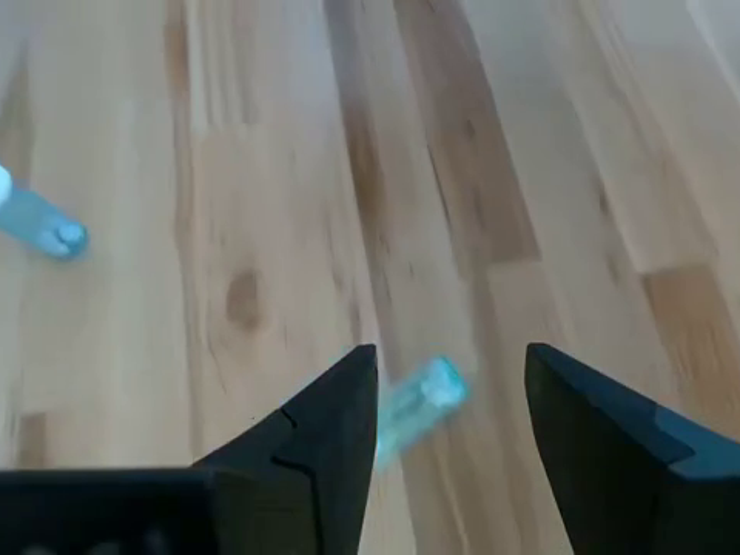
axial distance tip to the bottle: 0.090 meters
the bottle offset left or right: left: 0.008 meters
the bottle above/below tool axis (wrist cam): down: 0.070 meters
